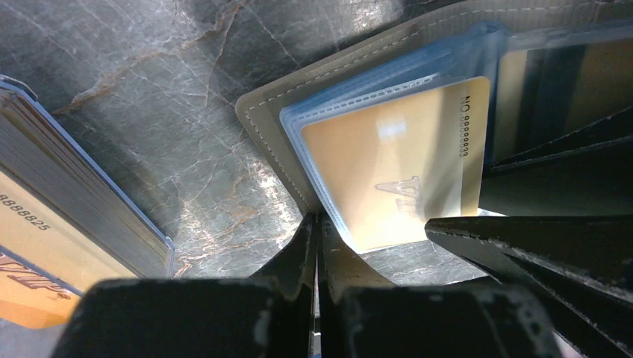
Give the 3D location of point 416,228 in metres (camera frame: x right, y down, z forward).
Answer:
(0.040, 0.020, 0.137)

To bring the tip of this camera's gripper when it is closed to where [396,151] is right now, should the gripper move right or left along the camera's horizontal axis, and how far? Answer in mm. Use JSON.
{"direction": "right", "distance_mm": 26}

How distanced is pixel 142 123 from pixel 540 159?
4.95 inches

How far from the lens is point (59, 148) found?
0.094m

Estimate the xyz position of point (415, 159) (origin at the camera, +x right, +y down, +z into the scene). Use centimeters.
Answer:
(3.1, -0.7, 10.8)

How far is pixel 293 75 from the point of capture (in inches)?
3.84

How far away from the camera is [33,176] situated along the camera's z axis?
0.270 ft

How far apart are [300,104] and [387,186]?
4.4 centimetres

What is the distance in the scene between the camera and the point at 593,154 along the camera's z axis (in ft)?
0.278

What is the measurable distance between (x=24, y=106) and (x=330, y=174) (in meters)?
0.087

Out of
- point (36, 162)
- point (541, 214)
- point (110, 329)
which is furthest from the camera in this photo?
point (541, 214)

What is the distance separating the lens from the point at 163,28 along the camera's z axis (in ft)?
0.273

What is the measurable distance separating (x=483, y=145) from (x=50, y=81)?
0.426ft

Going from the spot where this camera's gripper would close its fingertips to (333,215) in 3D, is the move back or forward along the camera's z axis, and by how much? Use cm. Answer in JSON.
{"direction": "back", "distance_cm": 2.3}

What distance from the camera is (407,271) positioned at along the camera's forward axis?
21.1 cm

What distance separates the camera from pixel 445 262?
21.0 centimetres

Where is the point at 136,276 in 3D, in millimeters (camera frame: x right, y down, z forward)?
(-66, 34, 114)

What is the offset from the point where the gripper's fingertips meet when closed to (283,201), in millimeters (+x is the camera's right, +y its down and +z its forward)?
(-15, -9, -9)

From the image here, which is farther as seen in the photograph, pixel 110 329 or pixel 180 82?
pixel 180 82

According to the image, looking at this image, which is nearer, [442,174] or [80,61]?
[80,61]

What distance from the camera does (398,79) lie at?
3.52 inches

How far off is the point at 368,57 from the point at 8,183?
0.097 m

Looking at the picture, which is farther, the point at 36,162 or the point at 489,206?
the point at 489,206

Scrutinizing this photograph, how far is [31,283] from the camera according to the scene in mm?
107

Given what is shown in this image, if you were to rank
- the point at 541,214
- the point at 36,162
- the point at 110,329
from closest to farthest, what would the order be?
the point at 110,329
the point at 36,162
the point at 541,214

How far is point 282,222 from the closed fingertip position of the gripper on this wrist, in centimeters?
1.6

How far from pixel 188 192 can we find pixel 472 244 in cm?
10.6
